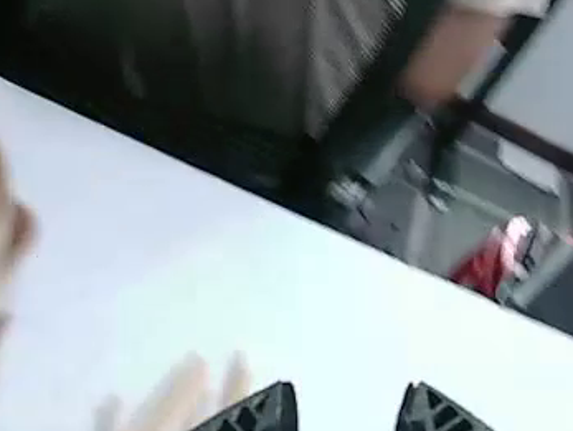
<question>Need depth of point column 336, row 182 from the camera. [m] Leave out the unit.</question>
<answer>0.788</answer>
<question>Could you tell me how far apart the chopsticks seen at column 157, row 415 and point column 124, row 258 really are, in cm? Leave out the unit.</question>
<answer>10.6</answer>
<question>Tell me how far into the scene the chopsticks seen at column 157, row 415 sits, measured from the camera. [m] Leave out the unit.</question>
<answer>0.385</answer>
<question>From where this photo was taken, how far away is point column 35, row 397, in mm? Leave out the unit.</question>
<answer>371</answer>
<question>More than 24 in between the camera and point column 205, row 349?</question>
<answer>no</answer>
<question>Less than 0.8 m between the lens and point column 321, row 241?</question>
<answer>yes</answer>
